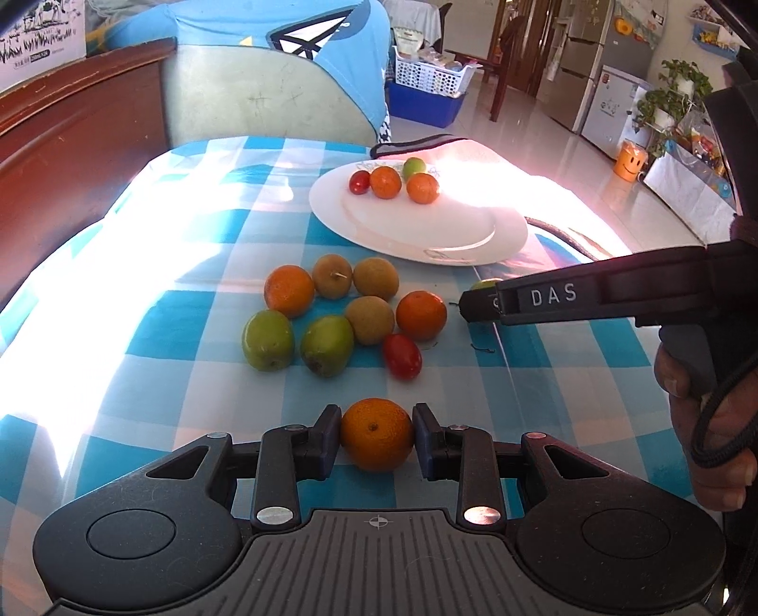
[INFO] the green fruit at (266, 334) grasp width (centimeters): 3
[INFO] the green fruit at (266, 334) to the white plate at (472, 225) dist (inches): 9
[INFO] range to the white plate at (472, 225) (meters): 0.31
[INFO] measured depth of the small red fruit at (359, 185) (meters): 0.32
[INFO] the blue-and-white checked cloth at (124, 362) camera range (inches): 7
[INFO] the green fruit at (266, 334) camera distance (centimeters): 18
